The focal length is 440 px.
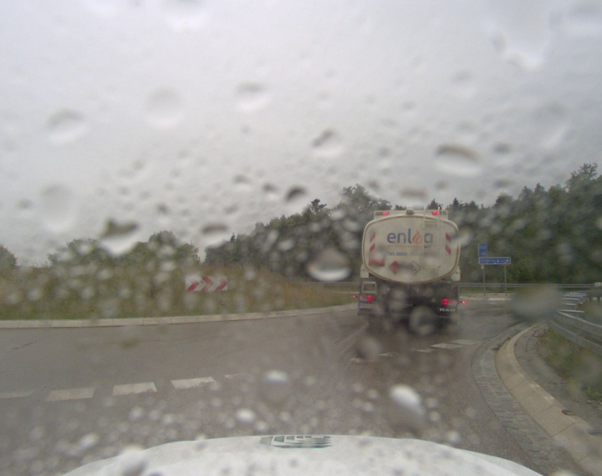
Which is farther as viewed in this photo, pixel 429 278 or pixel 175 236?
pixel 175 236

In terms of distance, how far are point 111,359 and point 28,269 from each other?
7422 mm

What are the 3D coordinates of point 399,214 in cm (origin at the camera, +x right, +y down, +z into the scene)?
(246, -57, 1108)

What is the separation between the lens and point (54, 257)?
22.3 meters

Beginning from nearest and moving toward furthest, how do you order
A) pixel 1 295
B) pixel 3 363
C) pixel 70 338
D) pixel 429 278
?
pixel 3 363, pixel 70 338, pixel 429 278, pixel 1 295

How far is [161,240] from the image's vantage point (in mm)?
15013

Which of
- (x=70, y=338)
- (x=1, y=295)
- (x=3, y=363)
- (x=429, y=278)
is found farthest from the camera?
(x=1, y=295)

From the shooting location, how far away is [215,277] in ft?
50.9

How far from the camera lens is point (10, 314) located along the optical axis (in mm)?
12977

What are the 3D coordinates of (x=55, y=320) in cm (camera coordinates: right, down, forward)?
(-672, 222, 1155)

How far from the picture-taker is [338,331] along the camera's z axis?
35.6 ft

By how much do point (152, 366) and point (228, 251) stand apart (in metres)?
4.70

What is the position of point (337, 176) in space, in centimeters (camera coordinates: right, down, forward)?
(91, -150, 1119)

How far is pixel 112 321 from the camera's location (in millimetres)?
11743

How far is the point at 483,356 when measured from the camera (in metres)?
7.66

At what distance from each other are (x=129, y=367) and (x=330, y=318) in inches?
296

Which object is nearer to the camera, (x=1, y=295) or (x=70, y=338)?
(x=70, y=338)

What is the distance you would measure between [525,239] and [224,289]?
1482 inches

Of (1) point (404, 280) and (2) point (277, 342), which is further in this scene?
(2) point (277, 342)

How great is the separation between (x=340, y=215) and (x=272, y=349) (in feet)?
20.6

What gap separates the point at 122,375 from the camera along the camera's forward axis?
45.8ft

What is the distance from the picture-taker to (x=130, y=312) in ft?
46.7

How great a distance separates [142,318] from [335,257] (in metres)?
7.43
